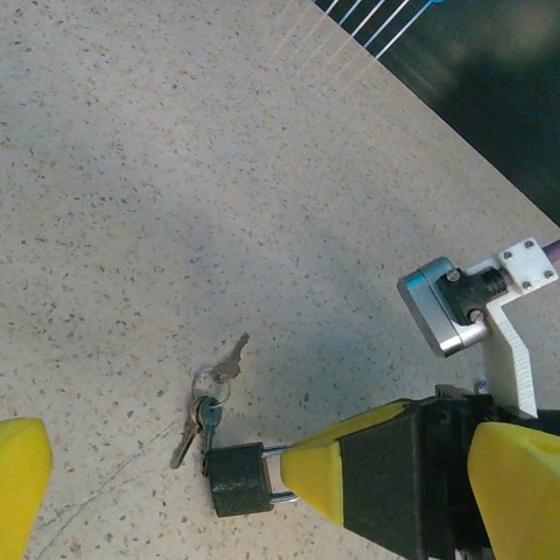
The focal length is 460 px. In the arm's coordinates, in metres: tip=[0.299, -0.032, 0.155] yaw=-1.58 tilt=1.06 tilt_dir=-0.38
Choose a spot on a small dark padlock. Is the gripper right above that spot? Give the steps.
Small dark padlock: pixel (235, 478)
Going straight down, the gripper lands at: (82, 480)
Error right in the image: about 0.069 m
Error up in the image: about 0.004 m
Image right, in the arm's axes = (cos(yaw), sin(yaw)) = (cos(-1.58), sin(-1.58)) = (-0.009, -1.000)
Image up, in the arm's axes = (-sin(yaw), cos(yaw)) = (1.000, -0.009)
Move = error right * image right + error up * image up = 0.069 * (-0.009, -1.000) + 0.004 * (1.000, -0.009) = (0.003, -0.069) m
Goal = tip + move = (0.299, -0.032) + (0.003, -0.069) = (0.302, -0.101) m
Distance to move = sqrt(0.003^2 + (-0.069)^2) = 0.069 m
Lined up (within 0.02 m)? 0.069 >= 0.02, so no
